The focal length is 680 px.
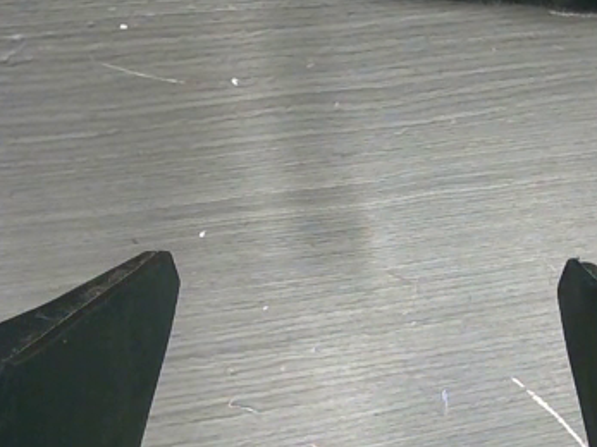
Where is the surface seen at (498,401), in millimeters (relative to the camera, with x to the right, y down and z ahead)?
(101, 90, 335)

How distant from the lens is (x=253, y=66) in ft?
1.054

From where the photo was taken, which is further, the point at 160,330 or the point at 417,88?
the point at 417,88

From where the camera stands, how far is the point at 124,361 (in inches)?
4.88

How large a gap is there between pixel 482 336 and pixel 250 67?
0.570 ft

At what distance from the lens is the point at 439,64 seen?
0.326 metres

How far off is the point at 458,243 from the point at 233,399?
0.132m

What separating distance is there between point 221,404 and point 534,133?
7.98 inches

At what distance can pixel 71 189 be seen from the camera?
319 millimetres

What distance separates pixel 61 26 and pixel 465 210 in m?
0.208

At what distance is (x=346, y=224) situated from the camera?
0.327 metres

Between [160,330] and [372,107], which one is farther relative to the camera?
[372,107]

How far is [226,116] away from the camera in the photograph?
1.055 ft

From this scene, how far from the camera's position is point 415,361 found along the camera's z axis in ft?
1.088

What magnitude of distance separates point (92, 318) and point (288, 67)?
23.1cm

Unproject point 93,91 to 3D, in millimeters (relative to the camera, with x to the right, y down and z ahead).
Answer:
(-93, -61, 318)

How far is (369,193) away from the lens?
32.7cm

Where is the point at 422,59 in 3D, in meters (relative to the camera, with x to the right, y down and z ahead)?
(0.061, -0.081, 0.325)

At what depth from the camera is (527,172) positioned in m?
0.331

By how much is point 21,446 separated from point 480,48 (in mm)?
292

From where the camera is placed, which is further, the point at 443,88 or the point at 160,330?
the point at 443,88
